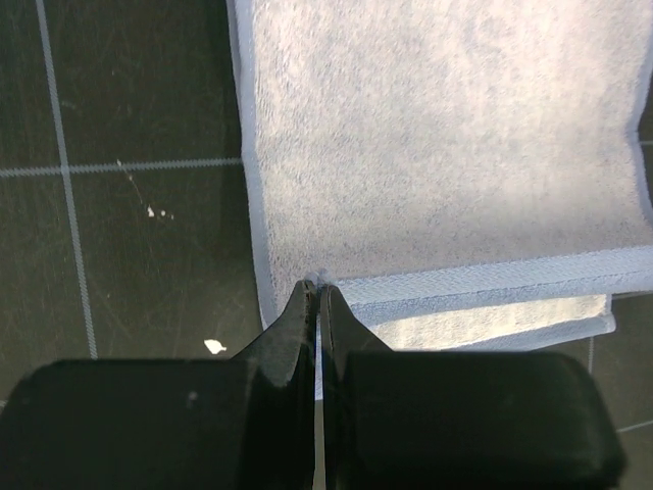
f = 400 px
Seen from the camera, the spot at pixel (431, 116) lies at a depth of 0.229 m.
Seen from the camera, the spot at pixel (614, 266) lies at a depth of 0.225 m.
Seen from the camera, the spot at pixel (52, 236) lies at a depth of 0.186 m.
